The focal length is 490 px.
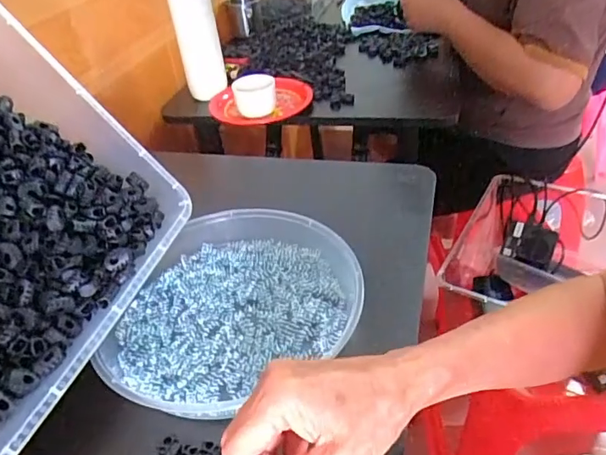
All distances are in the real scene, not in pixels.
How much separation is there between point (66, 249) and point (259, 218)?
0.629 ft

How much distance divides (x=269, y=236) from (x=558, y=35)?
0.533 m

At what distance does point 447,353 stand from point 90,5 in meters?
0.722

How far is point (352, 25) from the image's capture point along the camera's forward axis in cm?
110.9

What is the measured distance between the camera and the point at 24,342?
1.188ft

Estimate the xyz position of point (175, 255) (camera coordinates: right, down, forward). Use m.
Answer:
(-0.134, 0.029, 0.519)

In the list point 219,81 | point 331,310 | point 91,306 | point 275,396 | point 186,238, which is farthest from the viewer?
point 219,81

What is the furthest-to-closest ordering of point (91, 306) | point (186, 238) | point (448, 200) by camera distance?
point (448, 200) → point (186, 238) → point (91, 306)

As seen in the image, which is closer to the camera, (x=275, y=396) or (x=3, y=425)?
(x=275, y=396)

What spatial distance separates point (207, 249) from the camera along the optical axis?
1.719ft

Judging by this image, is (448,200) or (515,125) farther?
(448,200)

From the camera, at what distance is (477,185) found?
3.445 ft

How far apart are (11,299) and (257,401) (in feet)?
0.754

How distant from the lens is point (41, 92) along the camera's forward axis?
450 mm

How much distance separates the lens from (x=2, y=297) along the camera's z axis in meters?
0.371

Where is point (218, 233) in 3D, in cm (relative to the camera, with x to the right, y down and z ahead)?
(-9.1, 0.6, 53.1)

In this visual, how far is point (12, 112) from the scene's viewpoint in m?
0.465

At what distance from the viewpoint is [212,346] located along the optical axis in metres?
0.421

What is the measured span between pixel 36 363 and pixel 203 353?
0.124m

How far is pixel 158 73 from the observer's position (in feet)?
2.914

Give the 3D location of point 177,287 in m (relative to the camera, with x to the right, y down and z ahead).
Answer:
(-0.123, 0.059, 0.485)

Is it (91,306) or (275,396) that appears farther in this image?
(91,306)

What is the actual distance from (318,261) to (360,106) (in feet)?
1.322
